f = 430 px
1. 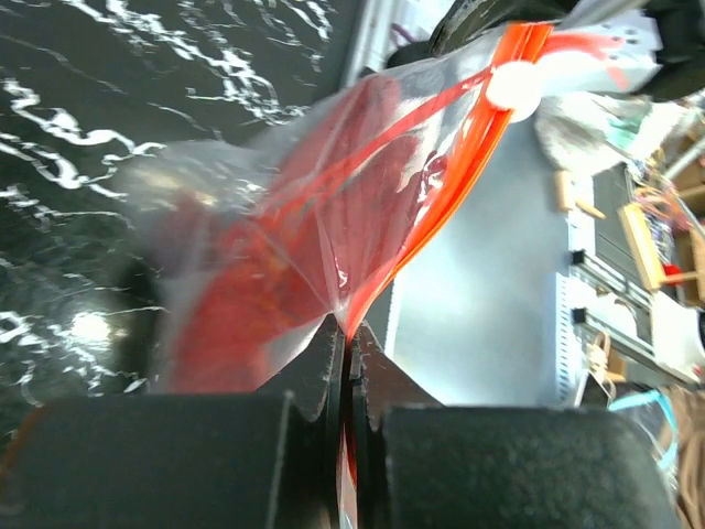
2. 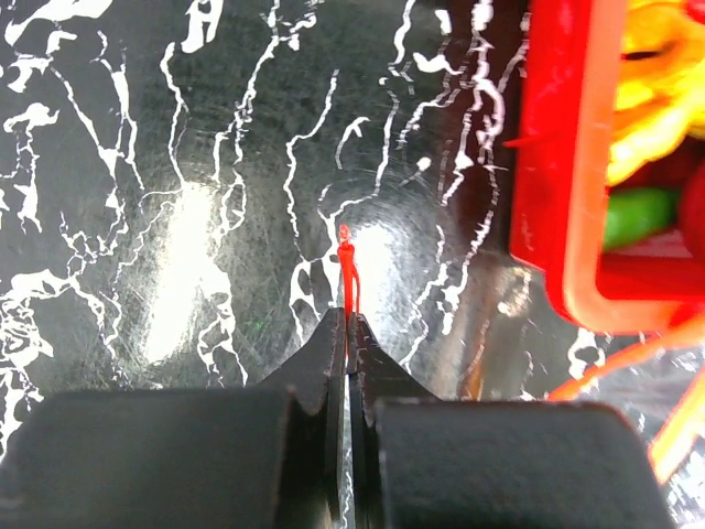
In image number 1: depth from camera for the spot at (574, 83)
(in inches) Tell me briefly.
Approximately 16.0 inches.
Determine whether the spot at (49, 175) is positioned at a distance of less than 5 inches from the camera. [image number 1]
No
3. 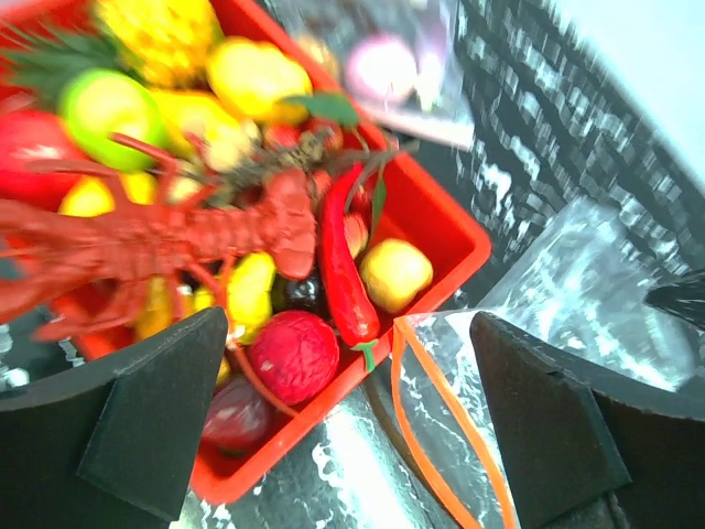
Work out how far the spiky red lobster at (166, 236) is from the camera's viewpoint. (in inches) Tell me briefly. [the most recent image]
Close to 11.7 inches.
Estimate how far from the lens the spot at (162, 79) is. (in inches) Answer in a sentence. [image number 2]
The depth is 7.7 inches.
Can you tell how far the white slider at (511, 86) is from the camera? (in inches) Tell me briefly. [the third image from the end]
5.2 inches, roughly.
